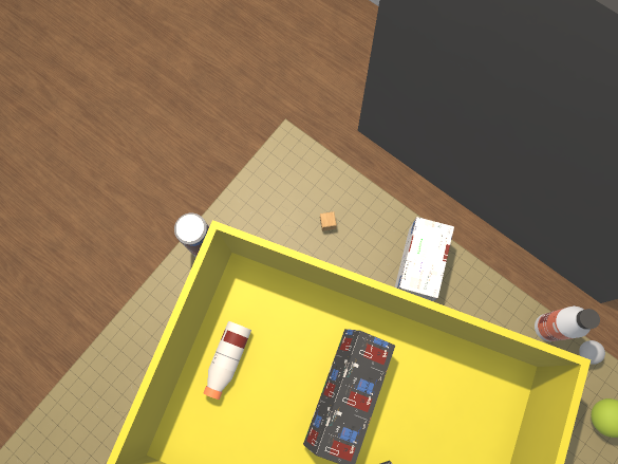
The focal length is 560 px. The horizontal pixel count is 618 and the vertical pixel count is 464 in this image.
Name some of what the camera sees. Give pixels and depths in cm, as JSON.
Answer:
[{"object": "ball", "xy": [593, 351], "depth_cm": 94.9}, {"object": "box", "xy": [425, 258], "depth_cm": 94.5}, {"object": "bottle", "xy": [566, 323], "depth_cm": 88.2}]

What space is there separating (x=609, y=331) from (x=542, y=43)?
0.995 meters

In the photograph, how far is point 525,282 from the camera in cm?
164.5

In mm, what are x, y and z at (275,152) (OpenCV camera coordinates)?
(-65, -153, 1087)

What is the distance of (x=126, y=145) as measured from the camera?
176.9 centimetres

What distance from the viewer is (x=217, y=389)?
3.090 feet

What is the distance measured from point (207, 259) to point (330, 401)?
0.985 ft

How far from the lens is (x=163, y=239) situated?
1.690m

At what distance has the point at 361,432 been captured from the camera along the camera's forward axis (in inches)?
34.94

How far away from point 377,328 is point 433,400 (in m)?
0.154

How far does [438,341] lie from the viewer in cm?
99.0

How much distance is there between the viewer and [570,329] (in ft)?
2.880

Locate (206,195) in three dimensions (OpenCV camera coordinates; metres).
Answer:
(-0.315, -0.113, 1.724)

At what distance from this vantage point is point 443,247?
0.949 m
